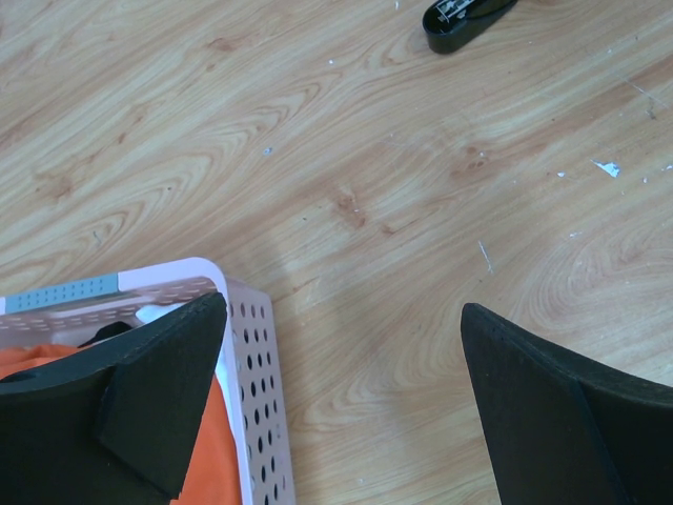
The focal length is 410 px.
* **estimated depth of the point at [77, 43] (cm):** 37.5
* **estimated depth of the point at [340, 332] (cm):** 27.9
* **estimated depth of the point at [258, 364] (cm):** 24.2
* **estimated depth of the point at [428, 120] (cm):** 28.7
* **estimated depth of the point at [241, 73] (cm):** 32.9
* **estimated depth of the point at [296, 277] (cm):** 29.2
